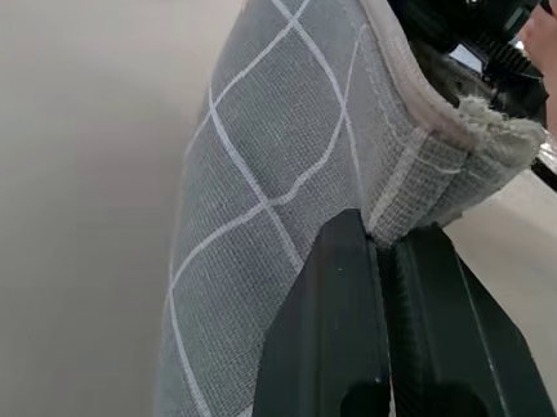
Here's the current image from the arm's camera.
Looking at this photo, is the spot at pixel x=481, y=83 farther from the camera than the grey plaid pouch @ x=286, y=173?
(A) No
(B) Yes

B

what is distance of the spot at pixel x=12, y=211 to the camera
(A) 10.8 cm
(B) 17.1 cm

B

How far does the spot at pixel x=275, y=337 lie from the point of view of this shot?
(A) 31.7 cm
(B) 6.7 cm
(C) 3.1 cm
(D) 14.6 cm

B

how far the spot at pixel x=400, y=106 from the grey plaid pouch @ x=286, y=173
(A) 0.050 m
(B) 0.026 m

A

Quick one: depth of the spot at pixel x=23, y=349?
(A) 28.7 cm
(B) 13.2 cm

B

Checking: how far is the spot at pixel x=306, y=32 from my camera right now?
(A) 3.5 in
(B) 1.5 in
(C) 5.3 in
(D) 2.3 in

C

